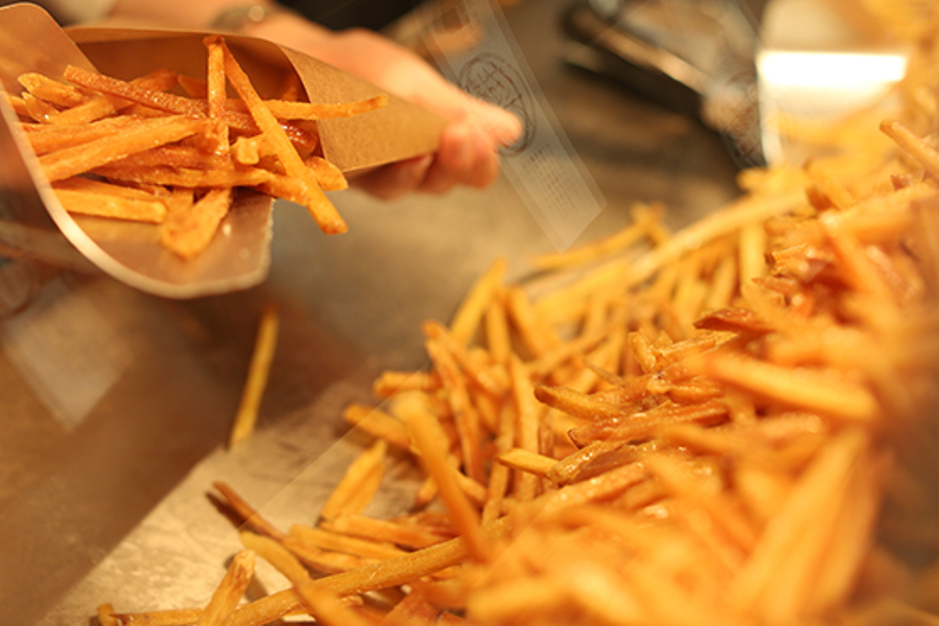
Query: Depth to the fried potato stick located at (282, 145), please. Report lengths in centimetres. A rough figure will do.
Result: 34
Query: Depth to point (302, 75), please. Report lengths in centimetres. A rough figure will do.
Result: 37
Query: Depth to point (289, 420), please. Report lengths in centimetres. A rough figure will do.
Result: 48
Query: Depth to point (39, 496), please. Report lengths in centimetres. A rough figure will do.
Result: 42
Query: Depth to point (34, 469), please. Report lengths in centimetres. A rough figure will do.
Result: 43
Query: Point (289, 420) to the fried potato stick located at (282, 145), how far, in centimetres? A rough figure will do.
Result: 19
